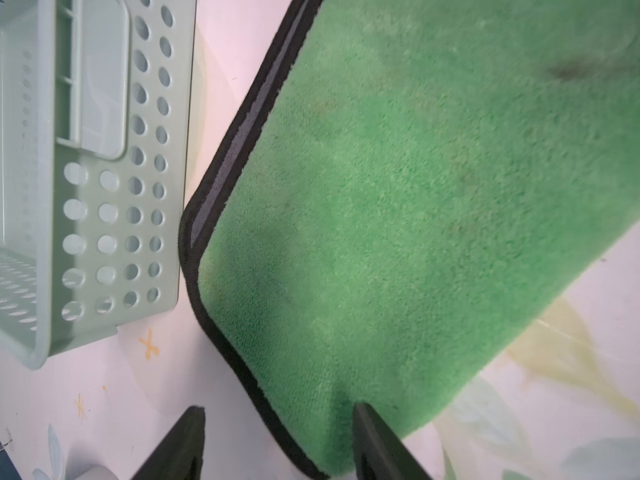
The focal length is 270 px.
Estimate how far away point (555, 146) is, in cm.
9.3
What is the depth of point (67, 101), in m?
0.11
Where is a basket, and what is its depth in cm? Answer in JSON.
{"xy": [46, 89], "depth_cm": 10.2}
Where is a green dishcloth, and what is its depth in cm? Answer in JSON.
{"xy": [462, 153], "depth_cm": 10.6}
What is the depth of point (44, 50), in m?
0.10
